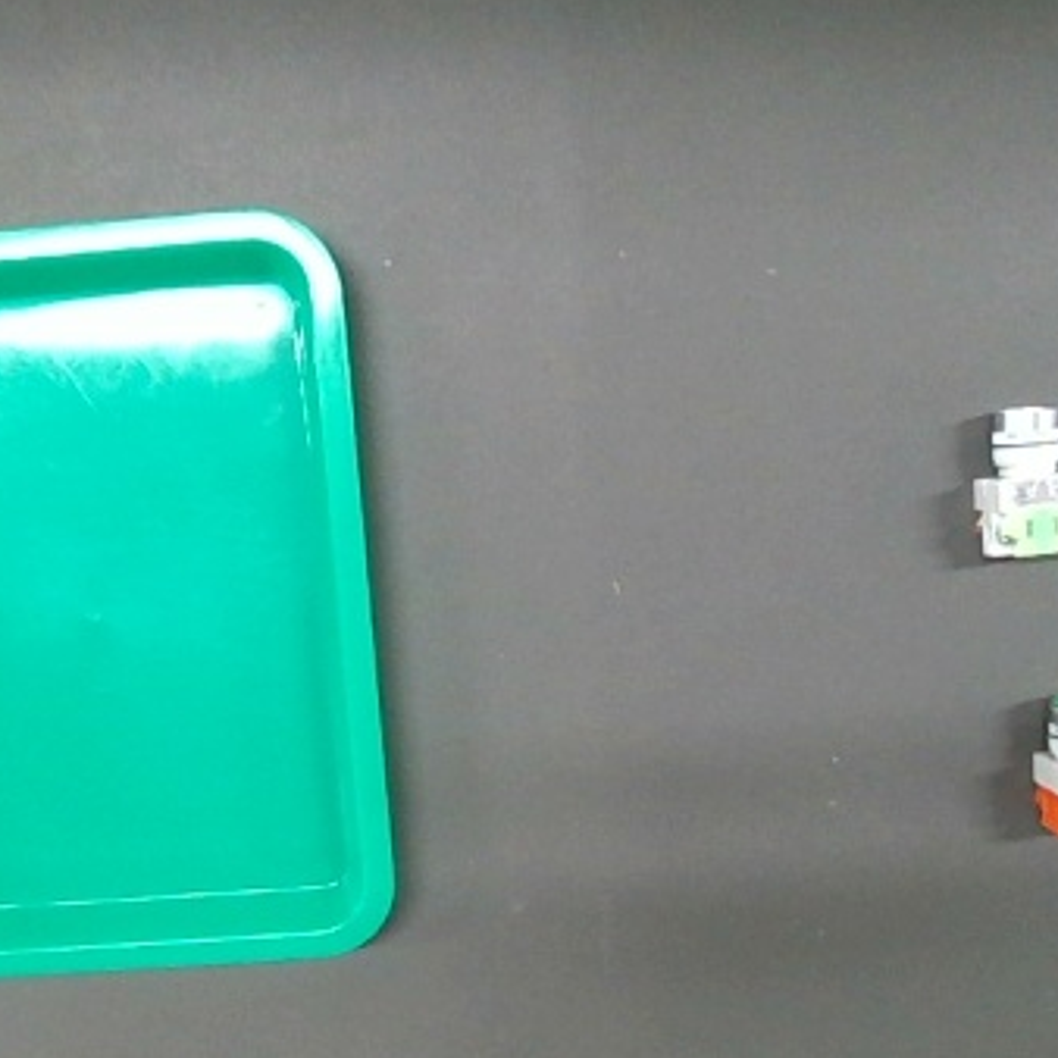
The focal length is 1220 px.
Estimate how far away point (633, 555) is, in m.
0.553
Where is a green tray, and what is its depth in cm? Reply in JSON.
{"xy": [57, 455], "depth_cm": 54.8}
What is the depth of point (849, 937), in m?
0.588
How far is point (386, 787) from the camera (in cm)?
55.0
